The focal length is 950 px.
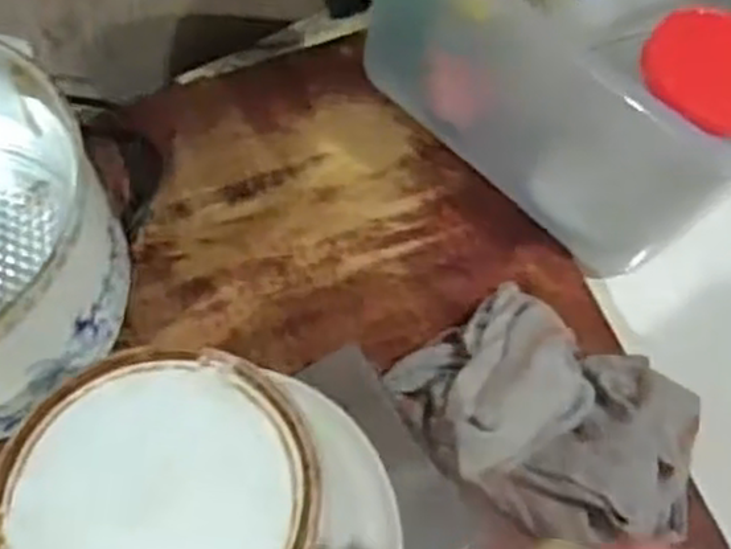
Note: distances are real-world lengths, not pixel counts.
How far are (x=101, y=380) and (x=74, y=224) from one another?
0.303 feet

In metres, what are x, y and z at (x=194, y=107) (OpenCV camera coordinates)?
(-0.136, -0.133, 0.755)

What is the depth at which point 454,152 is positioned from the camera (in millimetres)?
720

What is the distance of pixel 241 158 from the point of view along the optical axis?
0.735m

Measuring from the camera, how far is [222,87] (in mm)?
765

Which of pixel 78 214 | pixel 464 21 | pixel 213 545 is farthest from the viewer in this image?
pixel 464 21

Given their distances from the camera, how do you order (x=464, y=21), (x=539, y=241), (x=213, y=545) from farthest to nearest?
(x=539, y=241) > (x=464, y=21) > (x=213, y=545)

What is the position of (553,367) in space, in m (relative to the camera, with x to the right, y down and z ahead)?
(0.118, 0.058, 0.596)

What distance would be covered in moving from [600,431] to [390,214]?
0.223m

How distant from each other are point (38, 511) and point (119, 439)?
0.052 meters

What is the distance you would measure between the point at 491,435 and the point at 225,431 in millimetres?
183

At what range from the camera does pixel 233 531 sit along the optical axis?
0.471 metres

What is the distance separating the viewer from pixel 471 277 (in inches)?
27.08

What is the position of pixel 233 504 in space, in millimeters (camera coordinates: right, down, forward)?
(-66, 115, 475)

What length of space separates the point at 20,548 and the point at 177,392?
0.108 meters

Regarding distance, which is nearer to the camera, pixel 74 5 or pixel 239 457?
pixel 239 457

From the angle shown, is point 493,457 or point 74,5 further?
point 74,5

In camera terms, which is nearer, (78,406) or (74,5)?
(78,406)

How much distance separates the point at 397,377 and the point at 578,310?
0.458 ft

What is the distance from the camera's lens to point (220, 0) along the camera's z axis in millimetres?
817

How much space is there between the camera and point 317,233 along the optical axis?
71.0 centimetres

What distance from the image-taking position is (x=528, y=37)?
0.608 metres

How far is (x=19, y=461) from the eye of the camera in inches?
19.51
